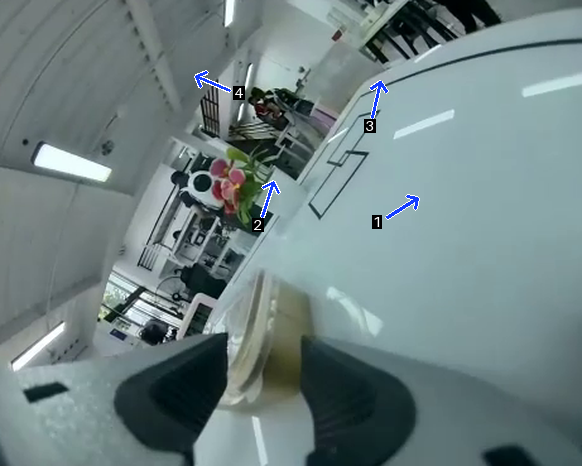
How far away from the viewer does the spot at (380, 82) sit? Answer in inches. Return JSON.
{"estimate_in": 10}
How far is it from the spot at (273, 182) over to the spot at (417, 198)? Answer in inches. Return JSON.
{"estimate_in": 8}
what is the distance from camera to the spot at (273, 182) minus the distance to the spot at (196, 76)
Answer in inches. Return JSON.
{"estimate_in": -104}
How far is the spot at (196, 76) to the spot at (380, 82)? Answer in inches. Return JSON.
{"estimate_in": 173}
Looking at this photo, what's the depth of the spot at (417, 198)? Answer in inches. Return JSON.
{"estimate_in": 5}
